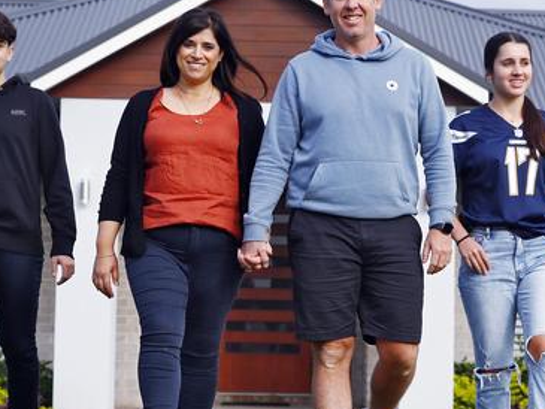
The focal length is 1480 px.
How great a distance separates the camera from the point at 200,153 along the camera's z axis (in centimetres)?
617

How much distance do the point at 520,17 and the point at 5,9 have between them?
24.9 ft

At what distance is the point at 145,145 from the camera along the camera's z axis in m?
6.23

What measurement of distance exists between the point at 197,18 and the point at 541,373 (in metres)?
2.13

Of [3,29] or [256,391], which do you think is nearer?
[3,29]

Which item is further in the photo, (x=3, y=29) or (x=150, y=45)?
(x=150, y=45)

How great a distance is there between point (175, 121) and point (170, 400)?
1.17 m

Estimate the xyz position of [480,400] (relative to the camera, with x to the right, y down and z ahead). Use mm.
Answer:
(928, 878, 6623)

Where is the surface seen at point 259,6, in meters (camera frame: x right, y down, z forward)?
(-0.12, -1.83, 13.69)

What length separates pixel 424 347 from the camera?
13493mm

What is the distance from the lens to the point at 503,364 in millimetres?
6594

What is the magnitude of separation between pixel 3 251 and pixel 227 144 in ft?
3.87

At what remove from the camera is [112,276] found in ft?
20.5

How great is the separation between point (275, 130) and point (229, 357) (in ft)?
32.1

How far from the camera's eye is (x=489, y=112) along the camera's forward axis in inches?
271

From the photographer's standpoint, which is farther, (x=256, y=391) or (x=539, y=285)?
(x=256, y=391)

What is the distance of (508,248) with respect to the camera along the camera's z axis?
6608 mm

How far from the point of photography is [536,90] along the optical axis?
1622 cm

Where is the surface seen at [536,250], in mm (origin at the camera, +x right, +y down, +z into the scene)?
(1183, 204, 6613)

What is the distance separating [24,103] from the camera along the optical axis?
6857 mm

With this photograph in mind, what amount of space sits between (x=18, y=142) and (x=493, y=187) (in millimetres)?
2166
